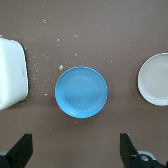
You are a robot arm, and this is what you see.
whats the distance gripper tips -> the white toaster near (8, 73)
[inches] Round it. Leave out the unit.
14

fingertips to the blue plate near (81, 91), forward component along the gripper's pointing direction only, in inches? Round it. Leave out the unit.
16

